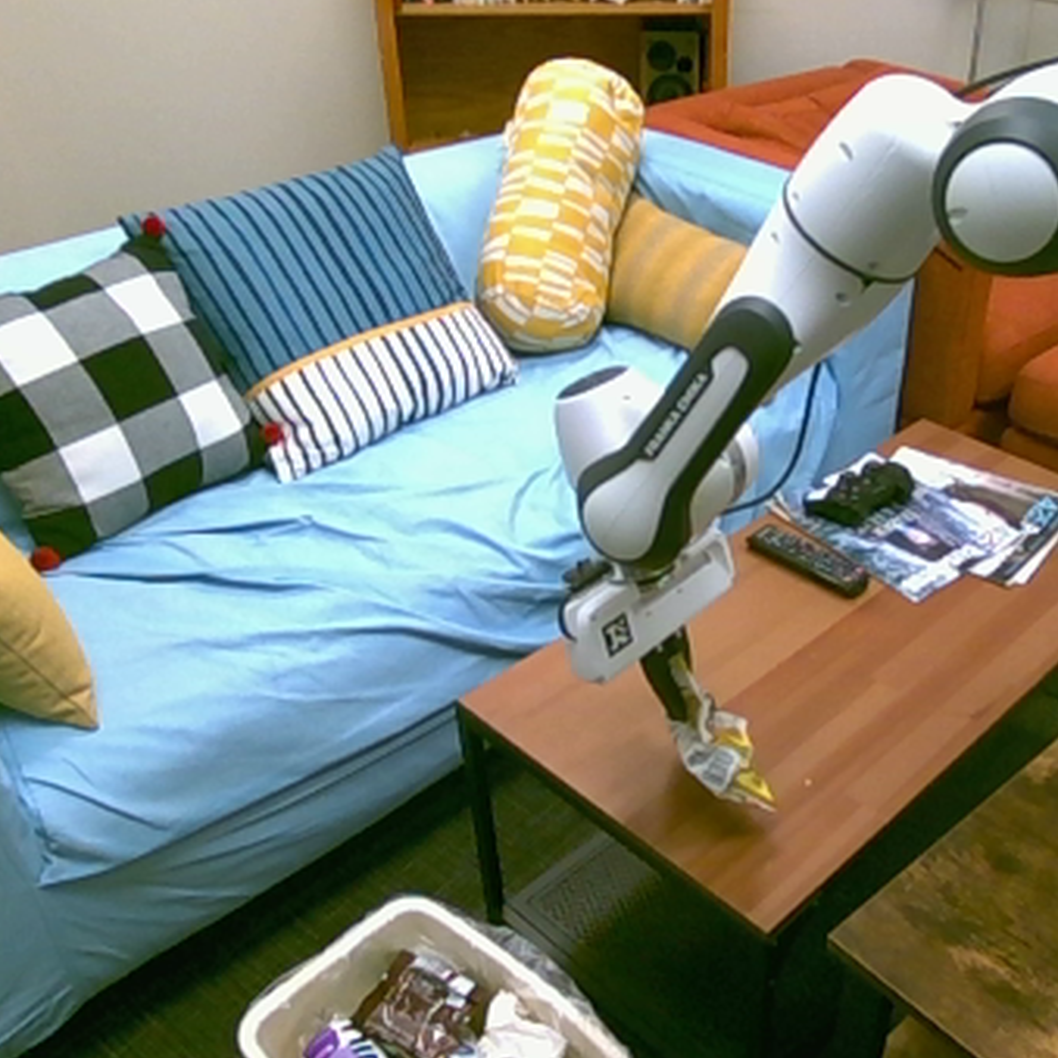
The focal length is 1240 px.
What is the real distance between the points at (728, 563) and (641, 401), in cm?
22.7
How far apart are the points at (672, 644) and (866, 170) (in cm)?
51.4
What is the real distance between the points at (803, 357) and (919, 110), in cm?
18.2
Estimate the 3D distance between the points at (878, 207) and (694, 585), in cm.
46.0
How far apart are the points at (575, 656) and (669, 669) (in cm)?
11.0
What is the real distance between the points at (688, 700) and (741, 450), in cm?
28.8
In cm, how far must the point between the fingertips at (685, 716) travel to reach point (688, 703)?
1.9
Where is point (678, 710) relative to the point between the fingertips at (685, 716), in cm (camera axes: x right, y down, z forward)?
-0.6, -0.8, -1.8
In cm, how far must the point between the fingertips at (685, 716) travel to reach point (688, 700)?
2.2
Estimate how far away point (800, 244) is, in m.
0.855
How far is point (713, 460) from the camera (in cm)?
91.6
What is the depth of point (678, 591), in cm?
115.9
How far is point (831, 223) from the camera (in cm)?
82.9
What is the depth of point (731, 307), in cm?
87.4
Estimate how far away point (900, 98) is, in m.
0.791
